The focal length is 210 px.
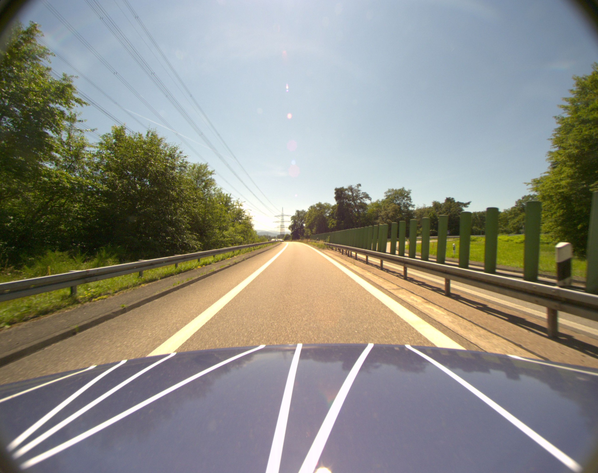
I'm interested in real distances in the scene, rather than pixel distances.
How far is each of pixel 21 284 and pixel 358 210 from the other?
192ft

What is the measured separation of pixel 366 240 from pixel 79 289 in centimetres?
1065

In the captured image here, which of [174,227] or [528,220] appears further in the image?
[174,227]

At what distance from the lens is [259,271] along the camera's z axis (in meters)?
10.7

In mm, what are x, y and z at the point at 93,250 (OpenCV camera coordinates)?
(-12688, 738, 12874)

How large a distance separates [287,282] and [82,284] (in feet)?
17.4

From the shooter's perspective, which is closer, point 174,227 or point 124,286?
point 124,286

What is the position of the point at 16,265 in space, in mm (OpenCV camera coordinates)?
(-13405, 1245, 9942)

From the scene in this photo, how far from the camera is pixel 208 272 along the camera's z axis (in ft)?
31.1

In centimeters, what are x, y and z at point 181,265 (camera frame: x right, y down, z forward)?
(-481, 106, 854)

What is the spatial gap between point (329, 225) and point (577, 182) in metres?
49.5

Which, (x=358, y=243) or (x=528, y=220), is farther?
(x=358, y=243)

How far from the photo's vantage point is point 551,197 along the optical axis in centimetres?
1643

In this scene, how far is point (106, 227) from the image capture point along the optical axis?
516 inches

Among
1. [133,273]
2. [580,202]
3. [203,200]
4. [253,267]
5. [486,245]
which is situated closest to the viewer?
[486,245]

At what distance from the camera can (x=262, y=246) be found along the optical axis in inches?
1135

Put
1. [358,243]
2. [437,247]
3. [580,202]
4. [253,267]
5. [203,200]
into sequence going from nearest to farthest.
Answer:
1. [437,247]
2. [253,267]
3. [358,243]
4. [580,202]
5. [203,200]

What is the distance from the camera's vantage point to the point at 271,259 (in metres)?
15.8

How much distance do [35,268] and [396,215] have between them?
6557 centimetres

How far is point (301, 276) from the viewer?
8.55 m

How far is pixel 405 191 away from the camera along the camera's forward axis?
222 feet

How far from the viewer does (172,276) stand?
800 cm

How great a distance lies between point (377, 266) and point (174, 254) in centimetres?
1377
